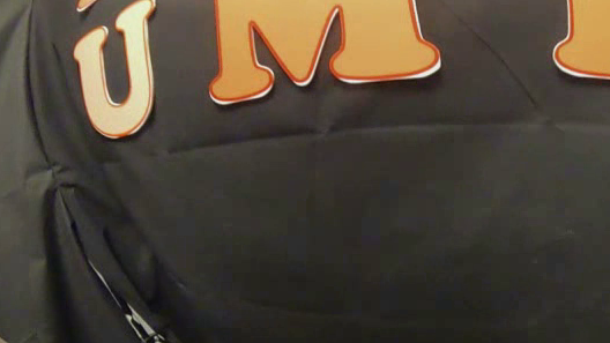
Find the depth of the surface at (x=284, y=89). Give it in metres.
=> About 0.641 metres from the camera.
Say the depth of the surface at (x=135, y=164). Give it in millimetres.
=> I'd estimate 861 millimetres.
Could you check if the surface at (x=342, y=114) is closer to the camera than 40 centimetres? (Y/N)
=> N
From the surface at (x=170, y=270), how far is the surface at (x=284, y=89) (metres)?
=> That's roughly 0.620 metres.
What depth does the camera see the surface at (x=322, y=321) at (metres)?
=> It's 0.727 metres away.
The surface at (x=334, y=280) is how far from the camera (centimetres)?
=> 68.3 centimetres.
